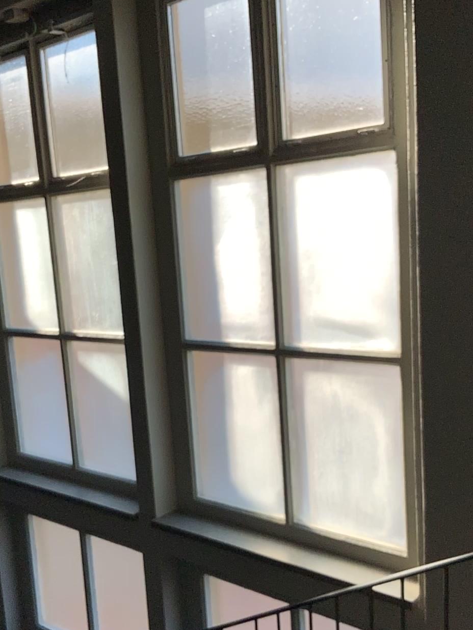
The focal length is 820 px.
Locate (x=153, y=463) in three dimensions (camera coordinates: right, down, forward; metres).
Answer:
(-0.43, 0.78, 4.22)

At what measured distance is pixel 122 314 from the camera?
4233 mm

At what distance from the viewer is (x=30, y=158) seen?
4757 millimetres

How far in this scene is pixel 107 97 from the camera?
411 centimetres

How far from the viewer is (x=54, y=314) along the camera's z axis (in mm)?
4922

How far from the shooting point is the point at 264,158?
3.59 meters

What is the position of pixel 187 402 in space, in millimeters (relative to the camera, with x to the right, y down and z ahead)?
(-254, 457, 4255)

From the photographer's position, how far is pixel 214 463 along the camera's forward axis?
420 centimetres

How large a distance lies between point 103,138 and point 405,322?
196cm

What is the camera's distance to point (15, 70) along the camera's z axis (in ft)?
15.7

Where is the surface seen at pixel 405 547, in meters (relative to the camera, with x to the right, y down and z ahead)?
(0.65, 0.90, 3.15)

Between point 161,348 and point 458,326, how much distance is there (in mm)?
1765

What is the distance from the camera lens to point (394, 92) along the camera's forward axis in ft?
10.3

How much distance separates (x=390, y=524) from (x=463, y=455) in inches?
29.3

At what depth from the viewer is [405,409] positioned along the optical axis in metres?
3.02

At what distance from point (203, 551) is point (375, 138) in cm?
210

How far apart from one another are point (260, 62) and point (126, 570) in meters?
2.83
